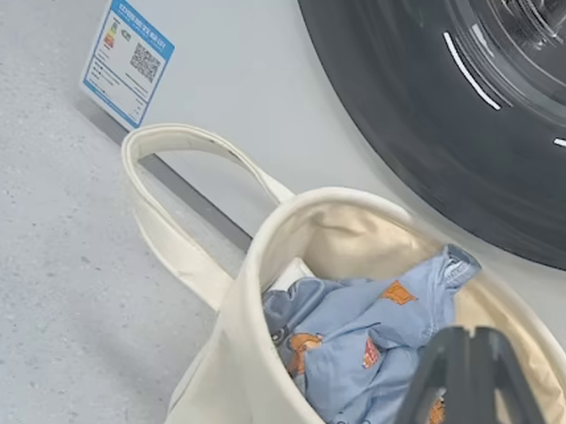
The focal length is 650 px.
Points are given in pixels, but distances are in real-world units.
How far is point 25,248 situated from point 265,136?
0.219 metres

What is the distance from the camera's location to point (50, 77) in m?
0.772

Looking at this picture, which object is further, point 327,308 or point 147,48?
point 147,48

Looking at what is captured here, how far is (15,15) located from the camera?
80.7 centimetres

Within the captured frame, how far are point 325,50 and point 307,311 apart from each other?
200 mm

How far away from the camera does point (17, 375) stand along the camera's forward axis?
544mm

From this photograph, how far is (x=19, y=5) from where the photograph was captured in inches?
32.29

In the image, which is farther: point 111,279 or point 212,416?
point 111,279

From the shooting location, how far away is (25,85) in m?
0.750

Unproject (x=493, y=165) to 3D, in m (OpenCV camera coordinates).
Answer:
(0.157, -0.037, 0.476)

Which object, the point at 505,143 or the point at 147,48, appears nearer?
the point at 505,143

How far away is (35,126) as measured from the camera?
71.9cm

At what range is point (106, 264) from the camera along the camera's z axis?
646 mm

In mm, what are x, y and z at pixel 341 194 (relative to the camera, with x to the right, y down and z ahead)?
(46, -13, 517)

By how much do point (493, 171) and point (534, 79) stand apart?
80 mm

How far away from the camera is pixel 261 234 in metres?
0.444

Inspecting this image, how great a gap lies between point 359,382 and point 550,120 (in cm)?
24.9

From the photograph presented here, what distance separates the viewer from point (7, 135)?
697 mm

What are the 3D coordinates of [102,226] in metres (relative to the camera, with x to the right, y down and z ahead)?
(-0.159, 0.017, 0.674)

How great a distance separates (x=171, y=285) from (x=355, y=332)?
28.1 centimetres

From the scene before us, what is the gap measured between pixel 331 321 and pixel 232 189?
28.8cm
